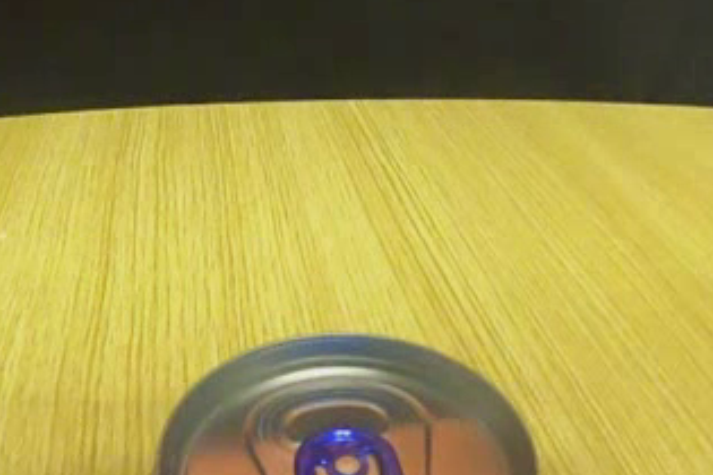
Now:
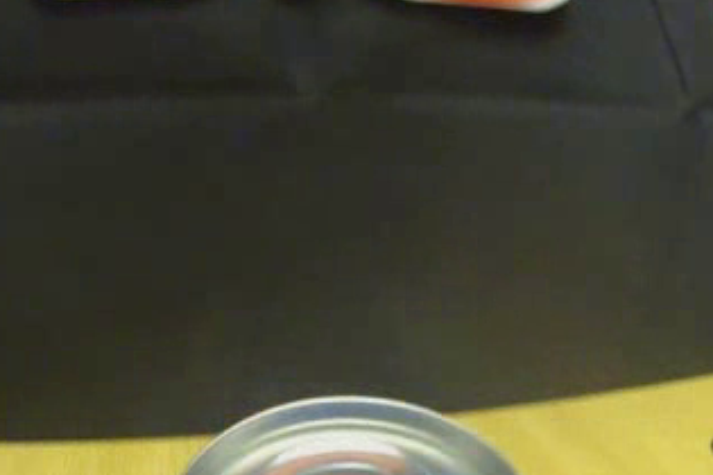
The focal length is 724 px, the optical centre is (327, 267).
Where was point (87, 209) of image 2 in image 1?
out of view
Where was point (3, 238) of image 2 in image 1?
out of view
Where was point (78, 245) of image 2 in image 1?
out of view
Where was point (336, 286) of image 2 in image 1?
out of view
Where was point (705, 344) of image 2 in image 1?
out of view
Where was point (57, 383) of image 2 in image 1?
out of view
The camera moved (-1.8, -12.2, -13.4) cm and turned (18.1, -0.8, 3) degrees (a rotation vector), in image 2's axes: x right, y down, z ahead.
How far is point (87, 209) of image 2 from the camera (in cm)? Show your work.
In image 1: out of view, so can't triangulate
Depth by eye: about 46.7 cm
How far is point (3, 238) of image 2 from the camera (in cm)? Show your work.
In image 1: out of view, so can't triangulate
Depth by eye: about 46.4 cm
